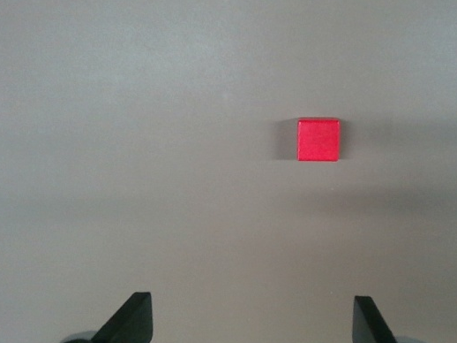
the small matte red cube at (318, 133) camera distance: 41.2 cm
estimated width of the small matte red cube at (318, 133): 5.0 cm
